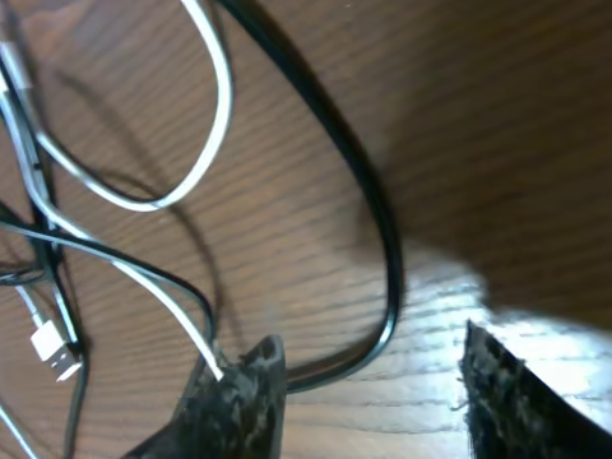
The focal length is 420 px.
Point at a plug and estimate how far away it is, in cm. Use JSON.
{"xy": [54, 349], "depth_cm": 19.8}
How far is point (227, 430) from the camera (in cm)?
6.4
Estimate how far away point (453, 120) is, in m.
0.10
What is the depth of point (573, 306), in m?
0.10
